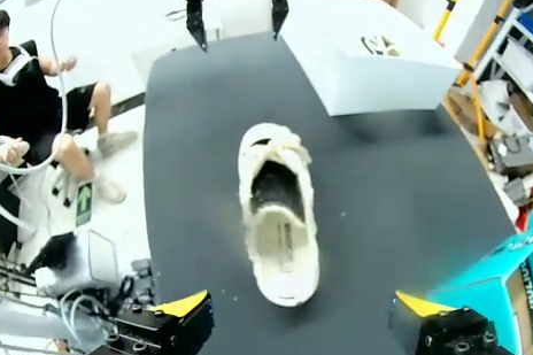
The camera depth at the shoe at (277, 222) is 30.7 centimeters.
To grasp the shoe at (277, 222), the gripper must open about 7.8 centimeters.
